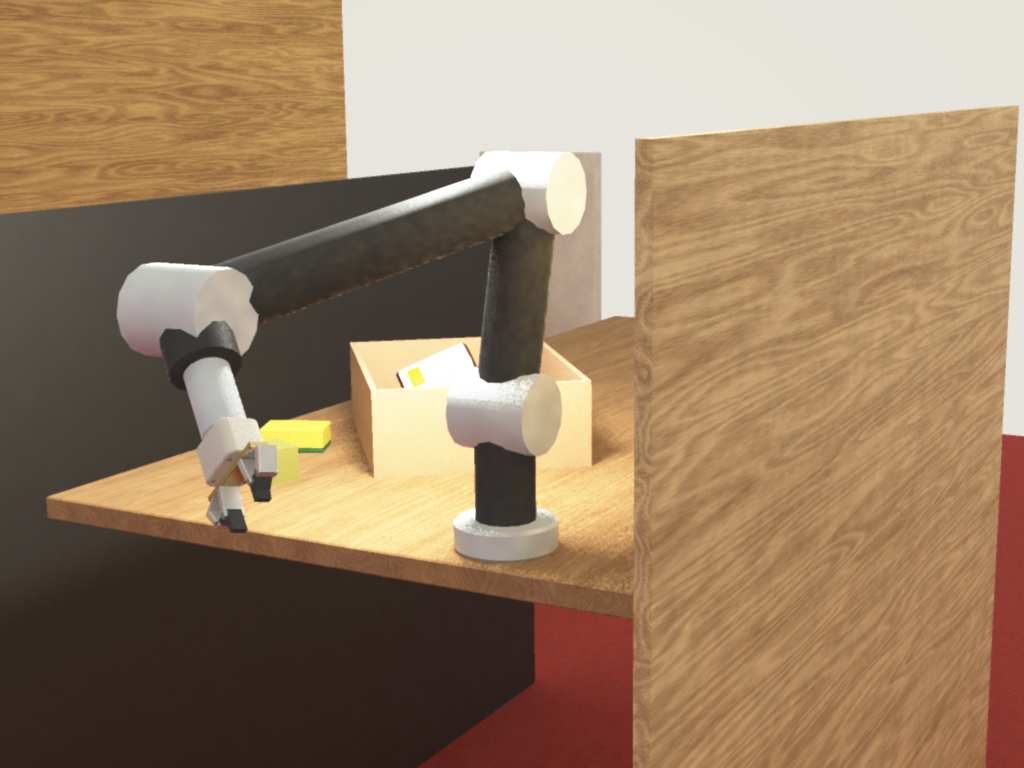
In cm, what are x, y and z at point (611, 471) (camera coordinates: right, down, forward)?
(13.5, 11.9, 206.8)

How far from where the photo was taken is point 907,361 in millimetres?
2372

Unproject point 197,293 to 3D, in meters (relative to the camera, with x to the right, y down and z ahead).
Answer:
(-0.291, -0.084, 1.404)

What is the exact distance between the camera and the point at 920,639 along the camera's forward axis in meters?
2.605

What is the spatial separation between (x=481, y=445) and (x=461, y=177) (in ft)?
5.368

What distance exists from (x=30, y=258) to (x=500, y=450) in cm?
90.7

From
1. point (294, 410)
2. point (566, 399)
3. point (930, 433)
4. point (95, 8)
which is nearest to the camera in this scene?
point (566, 399)

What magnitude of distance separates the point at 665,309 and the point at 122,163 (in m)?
5.209

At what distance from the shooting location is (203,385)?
1394 millimetres

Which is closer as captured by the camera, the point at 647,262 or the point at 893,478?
the point at 647,262

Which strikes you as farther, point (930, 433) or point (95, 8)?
point (95, 8)

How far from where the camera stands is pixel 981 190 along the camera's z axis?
272.6 cm

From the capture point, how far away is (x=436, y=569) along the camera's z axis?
1.692m

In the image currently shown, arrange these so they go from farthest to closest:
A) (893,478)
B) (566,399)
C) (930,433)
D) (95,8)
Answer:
(95,8) > (930,433) > (893,478) > (566,399)

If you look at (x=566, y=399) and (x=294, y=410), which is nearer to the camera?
(x=566, y=399)

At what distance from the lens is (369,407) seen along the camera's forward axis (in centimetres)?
207.0

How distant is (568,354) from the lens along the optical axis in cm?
296.3

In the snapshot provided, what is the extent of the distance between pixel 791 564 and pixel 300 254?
805 millimetres

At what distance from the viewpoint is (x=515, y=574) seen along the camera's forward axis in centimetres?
164.2

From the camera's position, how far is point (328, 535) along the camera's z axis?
179.0 centimetres

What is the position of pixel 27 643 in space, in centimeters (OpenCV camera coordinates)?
(-72.3, 38.7, 226.7)

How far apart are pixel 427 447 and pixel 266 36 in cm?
540.3

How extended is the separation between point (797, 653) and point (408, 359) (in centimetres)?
79.1
